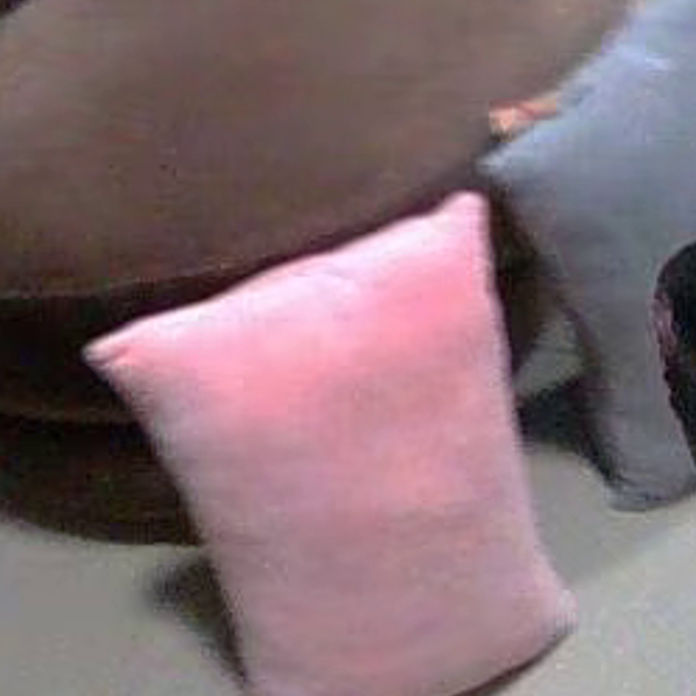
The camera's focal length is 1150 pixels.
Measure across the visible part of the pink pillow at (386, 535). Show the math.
Physical size ≈ 32.4 cm
Endpoints: (280, 265), (449, 694)
Apparent size = √((449 - 280)² + (694 - 265)²) = 461 px
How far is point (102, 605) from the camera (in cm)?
97.5
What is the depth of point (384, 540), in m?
0.729
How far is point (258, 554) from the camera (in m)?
0.739
